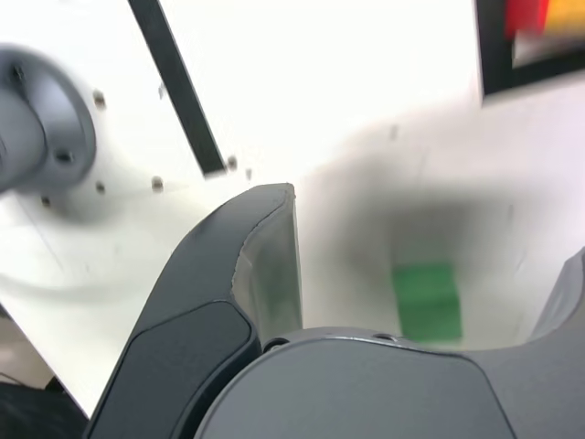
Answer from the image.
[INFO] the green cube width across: 41 mm.
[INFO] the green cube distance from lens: 231 mm.
